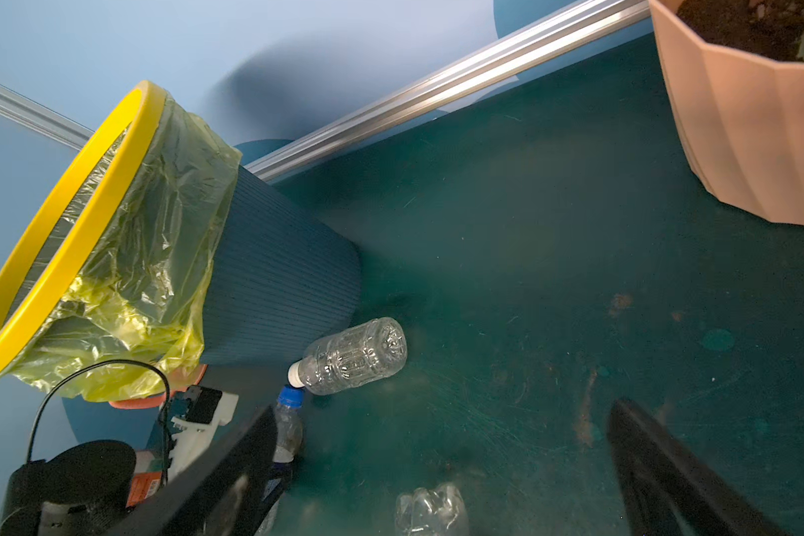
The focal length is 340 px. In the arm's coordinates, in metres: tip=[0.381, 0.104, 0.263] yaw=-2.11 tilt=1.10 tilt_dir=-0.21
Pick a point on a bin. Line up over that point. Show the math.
Bin: pixel (169, 266)
Where the gripper would land: (586, 433)
Error right in the picture ≈ -0.253 m
Error up in the picture ≈ 0.110 m
Picture right, in the arm's axes = (cos(yaw), sin(yaw)) = (cos(-2.11), sin(-2.11)) = (-0.513, -0.858)
Picture up, in the arm's axes = (-sin(yaw), cos(yaw)) = (0.858, -0.513)
Move = error right × picture right + error up × picture up = -0.253 × (-0.513, -0.858) + 0.110 × (0.858, -0.513) = (0.224, 0.161) m
Goal = tip + move = (0.381, 0.104) + (0.224, 0.161) = (0.605, 0.265) m
Distance to move = √(0.224² + 0.161²) = 0.276 m
Lined up before moving (within 0.02 m)? 0.276 ≥ 0.02, so no
